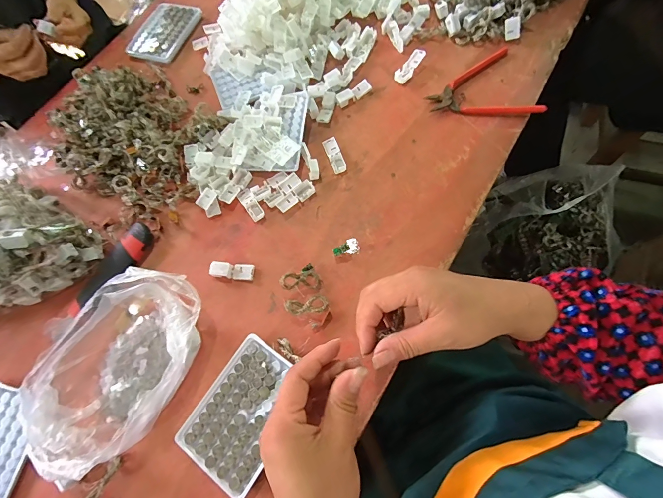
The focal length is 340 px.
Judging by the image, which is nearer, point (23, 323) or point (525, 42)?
point (23, 323)

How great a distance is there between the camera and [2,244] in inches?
15.55

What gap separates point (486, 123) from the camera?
459 mm

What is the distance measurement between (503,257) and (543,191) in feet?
0.512

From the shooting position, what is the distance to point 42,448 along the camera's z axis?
328mm

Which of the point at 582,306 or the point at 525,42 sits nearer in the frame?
the point at 582,306

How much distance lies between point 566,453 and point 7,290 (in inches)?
23.25

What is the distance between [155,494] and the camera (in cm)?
34.6

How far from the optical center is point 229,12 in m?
0.520

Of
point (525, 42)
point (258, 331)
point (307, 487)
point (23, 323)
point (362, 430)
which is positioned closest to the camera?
point (307, 487)

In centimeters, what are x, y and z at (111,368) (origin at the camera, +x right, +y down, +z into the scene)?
(-26.1, 14.2, 40.1)

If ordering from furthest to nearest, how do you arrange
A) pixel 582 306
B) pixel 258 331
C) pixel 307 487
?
pixel 258 331, pixel 582 306, pixel 307 487

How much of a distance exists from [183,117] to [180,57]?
5.50 inches

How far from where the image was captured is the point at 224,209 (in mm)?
465

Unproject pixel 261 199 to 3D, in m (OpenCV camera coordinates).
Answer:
(-0.094, -0.067, 0.455)

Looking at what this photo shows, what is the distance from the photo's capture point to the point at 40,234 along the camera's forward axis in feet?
1.370

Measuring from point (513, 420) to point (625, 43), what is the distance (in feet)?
2.268

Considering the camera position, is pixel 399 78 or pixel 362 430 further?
pixel 399 78

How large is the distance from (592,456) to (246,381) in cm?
29.5

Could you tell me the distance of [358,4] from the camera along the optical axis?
1.799 feet

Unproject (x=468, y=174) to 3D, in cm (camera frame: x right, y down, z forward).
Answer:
(17.6, -9.6, 43.5)

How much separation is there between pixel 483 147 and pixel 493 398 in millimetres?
309

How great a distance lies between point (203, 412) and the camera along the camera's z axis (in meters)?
0.354
